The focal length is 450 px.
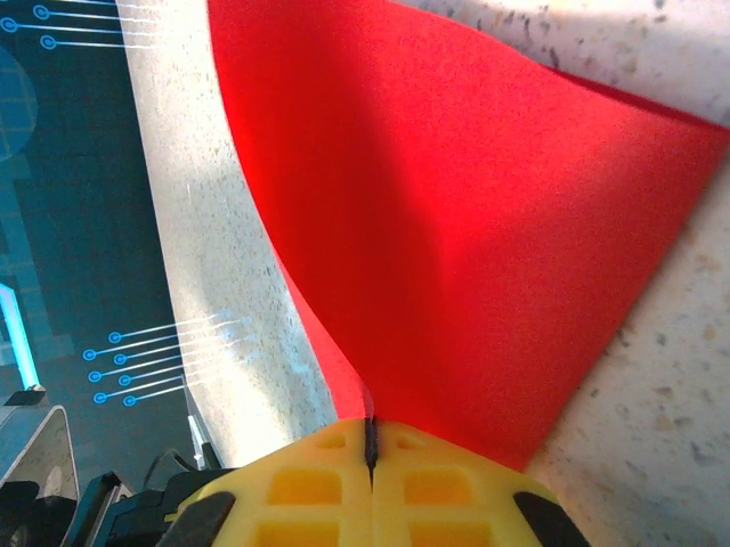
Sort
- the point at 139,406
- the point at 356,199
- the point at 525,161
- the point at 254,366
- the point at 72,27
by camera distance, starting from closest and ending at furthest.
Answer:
the point at 525,161, the point at 356,199, the point at 254,366, the point at 72,27, the point at 139,406

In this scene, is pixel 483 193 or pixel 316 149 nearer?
pixel 483 193

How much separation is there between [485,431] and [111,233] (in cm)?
70.8

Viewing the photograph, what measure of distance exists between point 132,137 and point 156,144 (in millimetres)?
212

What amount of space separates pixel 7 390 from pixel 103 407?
12.7 cm

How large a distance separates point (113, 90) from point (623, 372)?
2.456ft

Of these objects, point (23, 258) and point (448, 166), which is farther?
point (23, 258)

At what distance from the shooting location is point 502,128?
70 mm

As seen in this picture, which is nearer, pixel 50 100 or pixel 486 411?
pixel 486 411

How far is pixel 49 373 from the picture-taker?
0.659 meters

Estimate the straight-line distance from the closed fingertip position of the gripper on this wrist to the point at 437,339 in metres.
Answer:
0.026

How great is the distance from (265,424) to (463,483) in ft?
0.725

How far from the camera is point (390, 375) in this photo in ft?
0.364

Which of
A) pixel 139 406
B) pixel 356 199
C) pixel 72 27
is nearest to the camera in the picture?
pixel 356 199

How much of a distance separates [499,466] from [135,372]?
0.761 m

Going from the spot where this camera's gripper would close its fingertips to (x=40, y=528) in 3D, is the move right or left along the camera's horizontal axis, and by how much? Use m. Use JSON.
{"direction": "left", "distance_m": 0.095}

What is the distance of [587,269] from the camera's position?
0.210 feet

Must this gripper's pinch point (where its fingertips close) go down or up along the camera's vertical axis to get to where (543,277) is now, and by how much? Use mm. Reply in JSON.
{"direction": "up", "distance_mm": 35}

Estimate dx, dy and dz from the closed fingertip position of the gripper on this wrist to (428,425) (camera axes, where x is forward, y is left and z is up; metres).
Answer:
(0.009, -0.013, 0.001)

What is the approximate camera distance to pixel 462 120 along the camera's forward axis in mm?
77

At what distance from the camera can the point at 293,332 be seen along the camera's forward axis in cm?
18.9

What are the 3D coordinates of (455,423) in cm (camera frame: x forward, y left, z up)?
(9.6, -1.9, -3.1)

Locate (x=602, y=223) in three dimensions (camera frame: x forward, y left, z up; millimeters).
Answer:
(61, -32, 7)

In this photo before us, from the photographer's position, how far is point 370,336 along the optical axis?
116 millimetres

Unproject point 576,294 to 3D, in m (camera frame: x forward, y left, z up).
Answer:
(0.067, -0.031, -0.002)

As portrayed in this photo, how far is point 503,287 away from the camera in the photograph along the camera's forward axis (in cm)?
7.8

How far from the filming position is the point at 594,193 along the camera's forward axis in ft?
0.199
